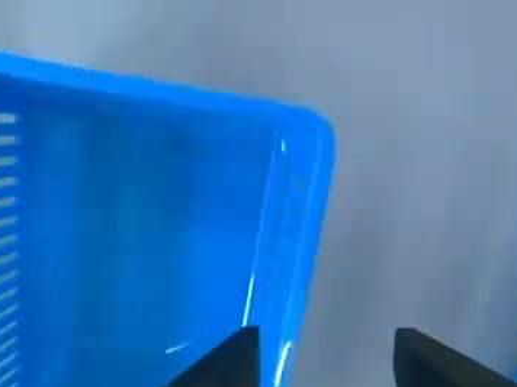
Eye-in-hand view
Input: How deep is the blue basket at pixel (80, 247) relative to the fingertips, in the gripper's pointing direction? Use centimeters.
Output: About 7.1 cm.
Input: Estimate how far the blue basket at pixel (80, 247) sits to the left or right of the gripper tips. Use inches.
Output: For the blue basket at pixel (80, 247): 3.4 in left.
